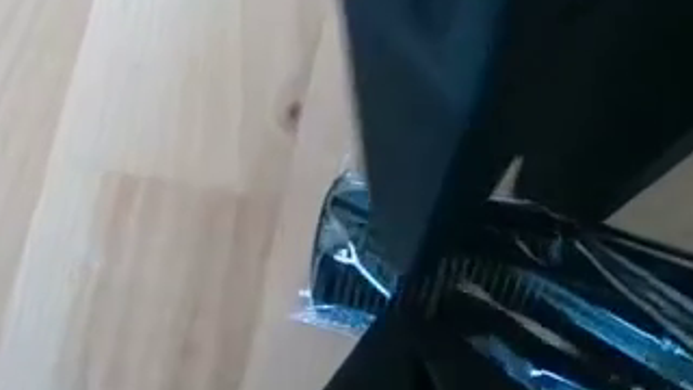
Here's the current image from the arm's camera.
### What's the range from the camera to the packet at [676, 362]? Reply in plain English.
The distance from the camera to the packet at [676, 362] is 10.9 cm.

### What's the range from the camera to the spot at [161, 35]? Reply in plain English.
The distance from the camera to the spot at [161, 35] is 13.8 cm.

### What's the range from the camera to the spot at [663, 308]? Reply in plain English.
The distance from the camera to the spot at [663, 308] is 11.0 cm.

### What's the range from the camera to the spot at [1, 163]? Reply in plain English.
The distance from the camera to the spot at [1, 163] is 13.7 cm.

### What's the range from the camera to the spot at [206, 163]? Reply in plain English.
The distance from the camera to the spot at [206, 163] is 12.9 cm.

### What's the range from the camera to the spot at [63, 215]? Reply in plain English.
The distance from the camera to the spot at [63, 215] is 13.2 cm.

